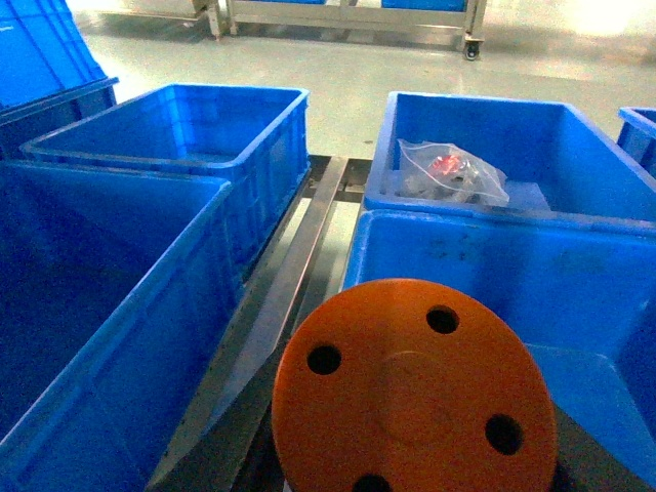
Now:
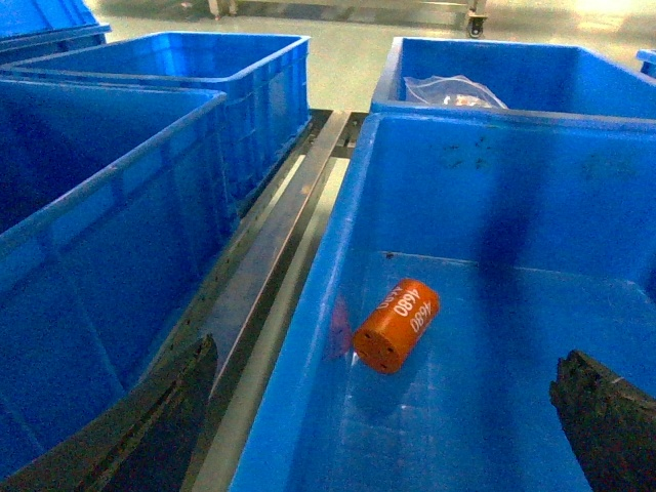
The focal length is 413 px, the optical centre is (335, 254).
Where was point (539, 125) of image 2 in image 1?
[517, 224]
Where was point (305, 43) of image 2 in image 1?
[305, 99]
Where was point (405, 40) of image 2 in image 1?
[399, 95]
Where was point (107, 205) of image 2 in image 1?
[131, 328]
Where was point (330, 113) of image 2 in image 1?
[329, 159]
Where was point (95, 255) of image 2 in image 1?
[122, 375]
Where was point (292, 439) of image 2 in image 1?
out of view
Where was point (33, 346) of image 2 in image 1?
[73, 471]
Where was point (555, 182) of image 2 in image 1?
[532, 272]
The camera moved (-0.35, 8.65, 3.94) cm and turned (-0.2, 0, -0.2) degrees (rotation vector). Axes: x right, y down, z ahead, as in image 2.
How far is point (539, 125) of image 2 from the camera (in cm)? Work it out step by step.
Same point in image 1: (517, 224)
Lens distortion: small
Without the rotation = (517, 224) rotated by (0.2, 0, 0.2) degrees = (517, 223)
Parallax in y = 223 - 125 = 98 px
Pixels from centre = 223 - 254 = -31 px
Depth = (focal length * move down - pixels from centre * move ahead) / parallax = (413 * 8.65 - (-31) * 3.94) / 98 = (3572.45 - (-122.14)) / 98 = 3694.59 / 98 = 37.7 cm
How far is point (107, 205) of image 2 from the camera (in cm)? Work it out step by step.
Same point in image 1: (131, 328)
Lens distortion: small
Without the rotation = (131, 328) rotated by (0.2, 0, 0.2) degrees = (131, 326)
Parallax in y = 326 - 205 = 121 px
Pixels from centre = 326 - 254 = 72 px
Depth = (focal length * move down - pixels from centre * move ahead) / parallax = (413 * 8.65 - 72 * 3.94) / 121 = (3572.45 - 283.68) / 121 = 3288.77 / 121 = 27.2 cm
